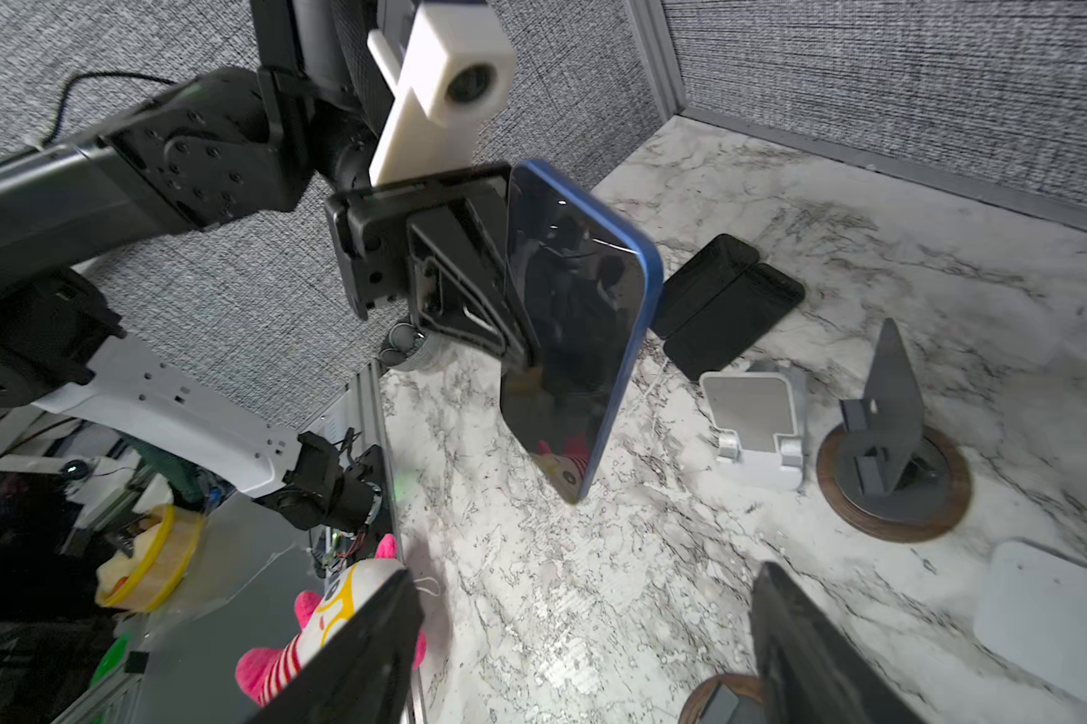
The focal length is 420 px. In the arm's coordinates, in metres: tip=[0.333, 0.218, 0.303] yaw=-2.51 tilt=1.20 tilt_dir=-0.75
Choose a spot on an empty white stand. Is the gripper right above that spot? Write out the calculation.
Empty white stand: at (758, 412)
Going straight down, the gripper lands at: (749, 680)
Gap right in the image ≈ 0.059 m
Gap up in the image ≈ 0.155 m
Image right, in the arm's axes = (cos(yaw), sin(yaw)) = (cos(-2.51), sin(-2.51)) = (-0.807, -0.590)
Image up, in the arm's axes = (-sin(yaw), cos(yaw)) = (0.590, -0.807)
Move = gap right * image right + gap up * image up = 0.059 * (-0.807, -0.590) + 0.155 * (0.590, -0.807) = (0.044, -0.160) m
Target = tip + move = (0.333, 0.218) + (0.044, -0.160) = (0.377, 0.058) m
Length of the move = sqrt(0.044^2 + (-0.160)^2) = 0.166 m
Lined up (within 0.02 m)? 0.166 >= 0.02, so no
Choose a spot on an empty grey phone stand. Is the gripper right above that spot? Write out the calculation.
Empty grey phone stand: at (895, 445)
Going straight down, the gripper lands at: (749, 680)
Gap right in the image ≈ 0.122 m
Gap up in the image ≈ 0.094 m
Image right, in the arm's axes = (cos(yaw), sin(yaw)) = (cos(-2.51), sin(-2.51)) = (-0.807, -0.590)
Image up, in the arm's axes = (-sin(yaw), cos(yaw)) = (0.590, -0.807)
Move = gap right * image right + gap up * image up = 0.122 * (-0.807, -0.590) + 0.094 * (0.590, -0.807) = (-0.043, -0.148) m
Target = tip + move = (0.333, 0.218) + (-0.043, -0.148) = (0.290, 0.070) m
Length of the move = sqrt((-0.043)^2 + (-0.148)^2) = 0.154 m
Lined up (within 0.02 m)? 0.154 >= 0.02, so no
